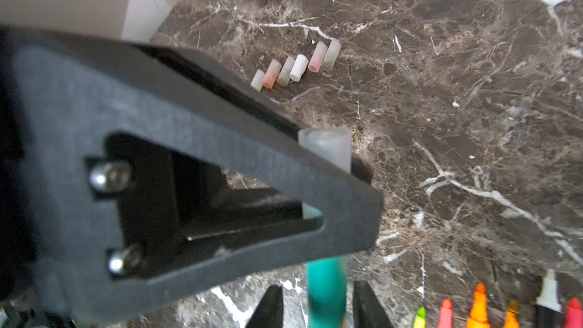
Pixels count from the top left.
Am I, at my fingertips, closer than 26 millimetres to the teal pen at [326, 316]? yes
